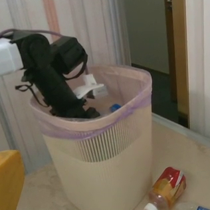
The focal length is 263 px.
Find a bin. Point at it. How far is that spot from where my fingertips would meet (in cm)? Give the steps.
Where the fingertips would meet: pixel (122, 162), depth ≈ 9.4 cm
Bin: pixel (103, 170), depth ≈ 53.8 cm
Ahead = object depth - fingertip depth = 53.8 - 9.4 = 44.4 cm
Right of the fingertips ≈ -3.6 cm
Down from the fingertips ≈ 17.7 cm
Total distance = sqrt(ahead^2 + right^2 + down^2) = sqrt(44.4^2 + (-3.6)^2 + 17.7^2) = 47.9 cm
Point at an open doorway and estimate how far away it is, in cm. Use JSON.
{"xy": [142, 10], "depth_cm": 290.3}
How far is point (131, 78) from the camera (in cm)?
67.8
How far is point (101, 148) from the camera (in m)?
0.51
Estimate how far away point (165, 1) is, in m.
2.21
